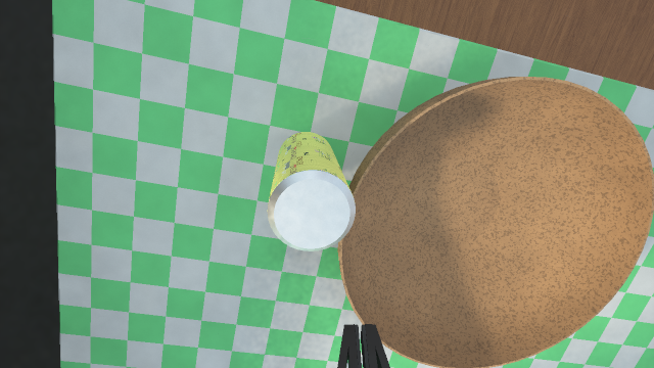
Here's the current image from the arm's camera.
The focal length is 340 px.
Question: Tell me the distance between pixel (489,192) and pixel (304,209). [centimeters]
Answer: 23.9

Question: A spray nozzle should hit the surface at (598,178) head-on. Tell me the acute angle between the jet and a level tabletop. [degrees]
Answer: 33

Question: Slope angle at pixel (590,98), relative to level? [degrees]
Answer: 85

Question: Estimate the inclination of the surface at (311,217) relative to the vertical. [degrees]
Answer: 90

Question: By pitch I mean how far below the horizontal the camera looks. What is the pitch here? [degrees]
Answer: 71

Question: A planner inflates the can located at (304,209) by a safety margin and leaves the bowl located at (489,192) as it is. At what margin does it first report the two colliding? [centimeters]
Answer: 0.4

